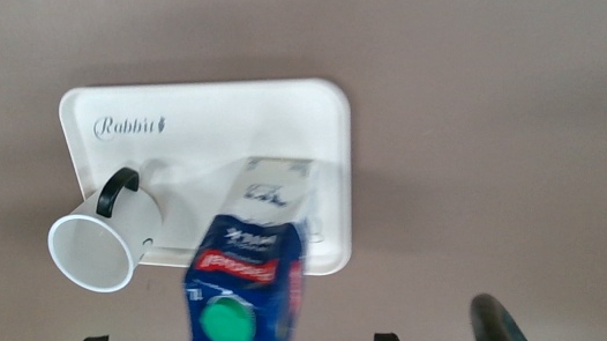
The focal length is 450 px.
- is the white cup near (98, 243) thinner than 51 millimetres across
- No
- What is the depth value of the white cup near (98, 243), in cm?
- 48.8 centimetres from the camera.
